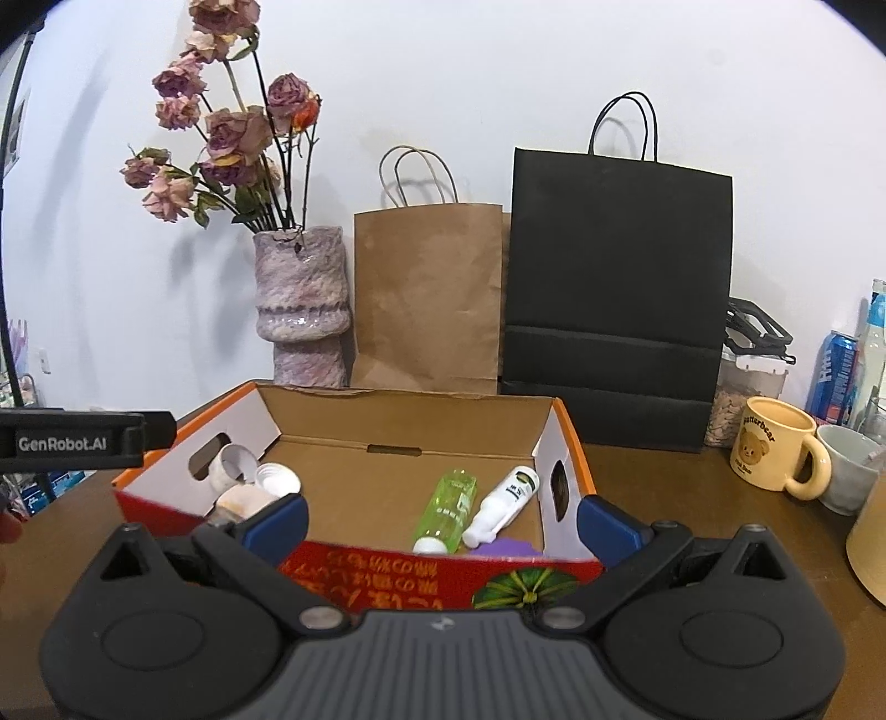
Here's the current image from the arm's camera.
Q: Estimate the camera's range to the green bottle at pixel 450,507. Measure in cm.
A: 29.9 cm
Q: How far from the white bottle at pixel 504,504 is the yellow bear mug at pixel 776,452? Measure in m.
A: 0.304 m
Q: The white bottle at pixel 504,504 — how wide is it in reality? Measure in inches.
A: 1.1 in
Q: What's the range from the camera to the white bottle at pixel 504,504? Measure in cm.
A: 30.6 cm
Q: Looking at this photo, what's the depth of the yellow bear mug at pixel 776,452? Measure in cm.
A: 32.7 cm
